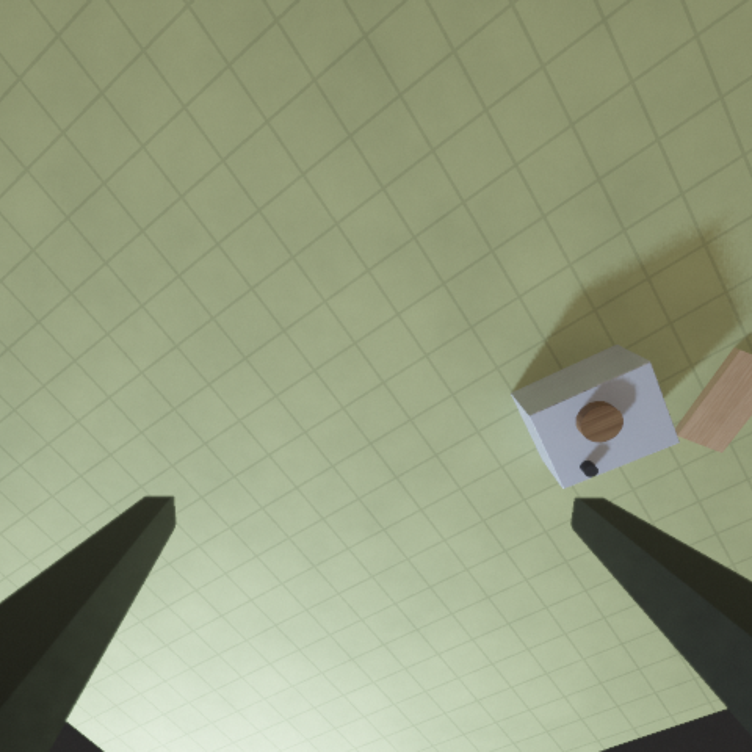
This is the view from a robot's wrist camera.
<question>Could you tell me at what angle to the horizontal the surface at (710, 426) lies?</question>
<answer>0°.</answer>
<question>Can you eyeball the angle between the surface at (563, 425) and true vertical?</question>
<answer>90°.</answer>
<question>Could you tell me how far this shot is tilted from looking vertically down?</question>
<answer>20°.</answer>
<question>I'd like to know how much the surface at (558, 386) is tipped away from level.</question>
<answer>90°.</answer>
